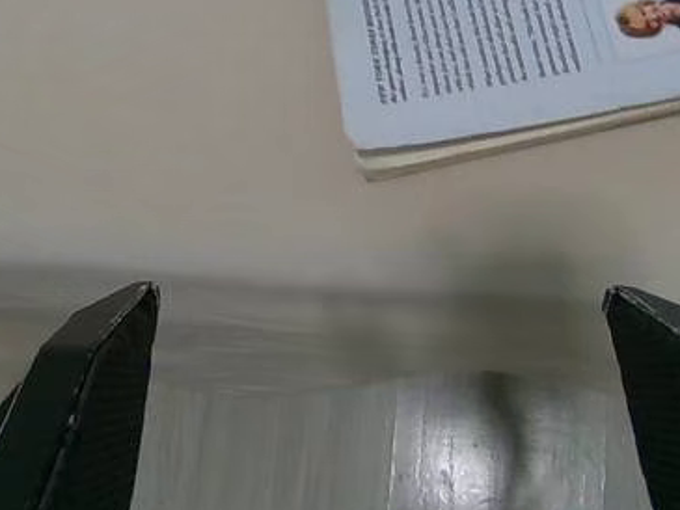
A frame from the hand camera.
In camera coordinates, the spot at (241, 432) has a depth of 746 mm.
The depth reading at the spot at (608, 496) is 667 mm.
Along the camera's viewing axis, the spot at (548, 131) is 290 mm out.
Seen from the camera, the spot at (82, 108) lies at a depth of 342 mm.
